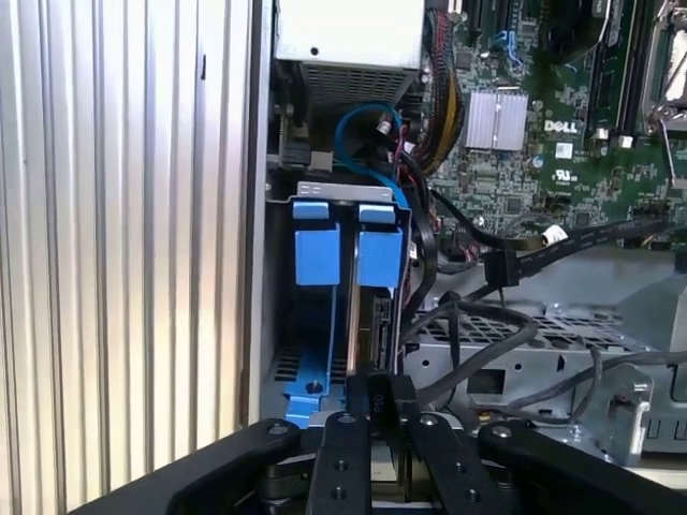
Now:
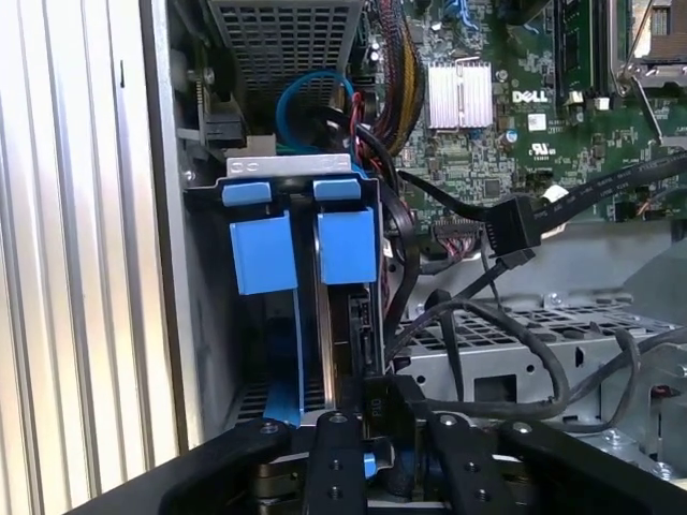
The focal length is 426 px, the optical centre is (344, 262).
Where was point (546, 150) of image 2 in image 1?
[569, 177]
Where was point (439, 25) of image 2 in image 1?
[487, 53]
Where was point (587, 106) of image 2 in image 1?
[611, 143]
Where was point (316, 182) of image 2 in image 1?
[362, 207]
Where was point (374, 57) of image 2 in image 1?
[424, 79]
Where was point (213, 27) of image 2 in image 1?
[298, 74]
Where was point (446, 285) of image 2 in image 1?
[460, 285]
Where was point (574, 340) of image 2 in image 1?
[559, 349]
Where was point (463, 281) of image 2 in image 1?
[474, 284]
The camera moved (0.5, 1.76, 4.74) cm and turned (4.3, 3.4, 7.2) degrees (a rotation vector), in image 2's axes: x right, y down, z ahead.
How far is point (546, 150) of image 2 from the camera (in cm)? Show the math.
In image 1: (569, 177)
Lens distortion: small
Corrected for the turn = (569, 177) rotated by (-4.3, -3.4, -7.2) degrees = (525, 187)
Disparity in y = 187 - 150 = 37 px
Pixels from centre = 187 - 262 = -75 px
Depth = (focal length * move down - pixels from centre * move ahead) / disparity = (426 * 1.76 - (-75) * 4.74) / 37 = (749.76 - (-355.5)) / 37 = 1105.26 / 37 = 29.9 cm
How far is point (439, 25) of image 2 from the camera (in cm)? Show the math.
In image 1: (487, 53)
Lens distortion: small
Corrected for the turn = (487, 53) rotated by (-4.3, -3.4, -7.2) degrees = (431, 80)
Disparity in y = 80 - 25 = 55 px
Pixels from centre = 80 - 262 = -182 px
Depth = (focal length * move down - pixels from centre * move ahead) / disparity = (426 * 1.76 - (-182) * 4.74) / 55 = (749.76 - (-862.68)) / 55 = 1612.44 / 55 = 29.3 cm
